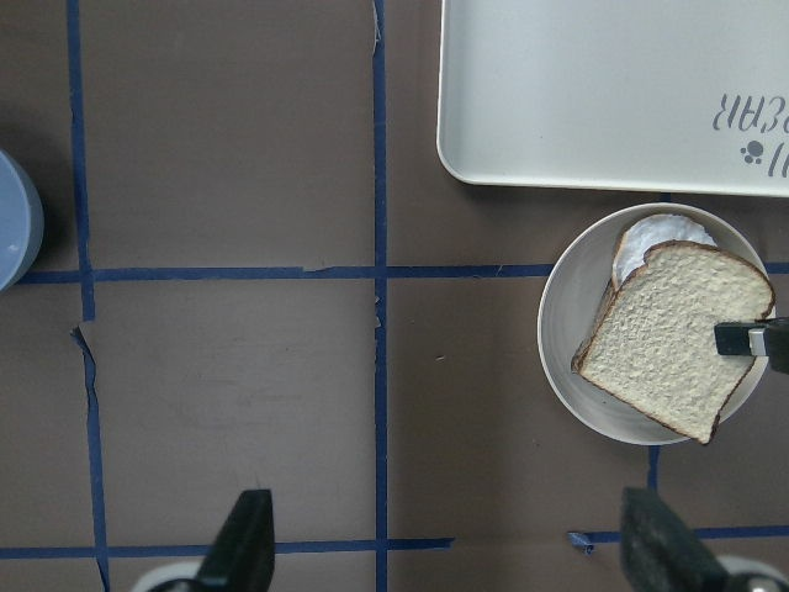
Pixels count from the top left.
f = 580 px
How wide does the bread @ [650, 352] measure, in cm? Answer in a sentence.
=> In reality, the bread @ [650, 352] is 11.5 cm wide.
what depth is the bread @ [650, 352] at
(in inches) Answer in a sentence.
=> The bread @ [650, 352] appears at a camera distance of 17.7 in.
